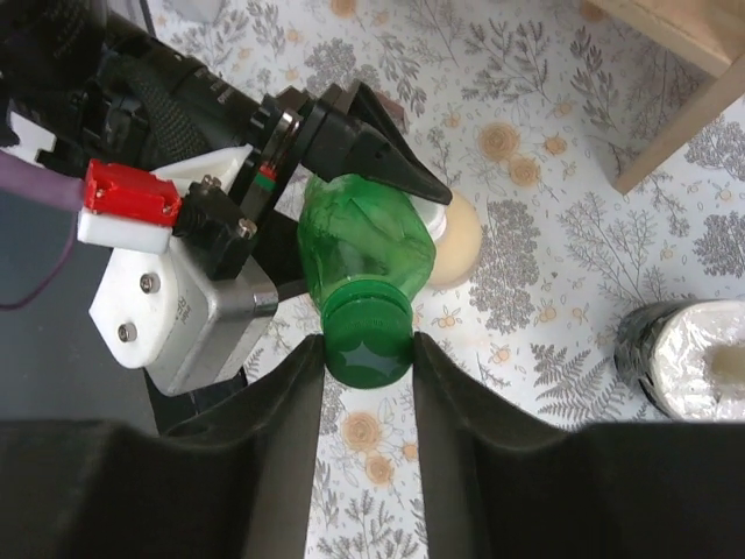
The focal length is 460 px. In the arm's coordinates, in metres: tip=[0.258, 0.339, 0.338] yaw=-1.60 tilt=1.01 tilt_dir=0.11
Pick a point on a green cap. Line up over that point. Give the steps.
Green cap: pixel (366, 315)
Spot straight below the gripper: (368, 343)
Error right in the picture ≈ 0.001 m
Error up in the picture ≈ 0.008 m
Picture right, in the arm's axes = (cos(yaw), sin(yaw)) = (cos(-1.60), sin(-1.60)) = (-0.029, -1.000)
Picture up, in the arm's axes = (-sin(yaw), cos(yaw)) = (1.000, -0.029)
Move = error right × picture right + error up × picture up = 0.001 × (-0.029, -1.000) + 0.008 × (1.000, -0.029) = (0.008, -0.001) m
New position = tip + move = (0.258, 0.339) + (0.008, -0.001) = (0.266, 0.338) m
Length of the move = √(0.008² + (-0.001)²) = 0.008 m
Lined up already (within 0.02 m)? 0.008 < 0.02, so yes
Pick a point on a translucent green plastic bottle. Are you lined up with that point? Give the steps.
Translucent green plastic bottle: pixel (366, 243)
Spot straight below the gripper: (368, 343)
Error right in the picture ≈ -0.009 m
Error up in the picture ≈ 0.039 m
Picture right, in the arm's axes = (cos(yaw), sin(yaw)) = (cos(-1.60), sin(-1.60)) = (-0.029, -1.000)
Picture up, in the arm's axes = (-sin(yaw), cos(yaw)) = (1.000, -0.029)
Move = error right × picture right + error up × picture up = -0.009 × (-0.029, -1.000) + 0.039 × (1.000, -0.029) = (0.039, 0.008) m
New position = tip + move = (0.258, 0.339) + (0.039, 0.008) = (0.297, 0.347) m
Length of the move = √(0.039² + 0.008²) = 0.040 m
Lined up (within 0.02 m)? 0.040 ≥ 0.02, so no
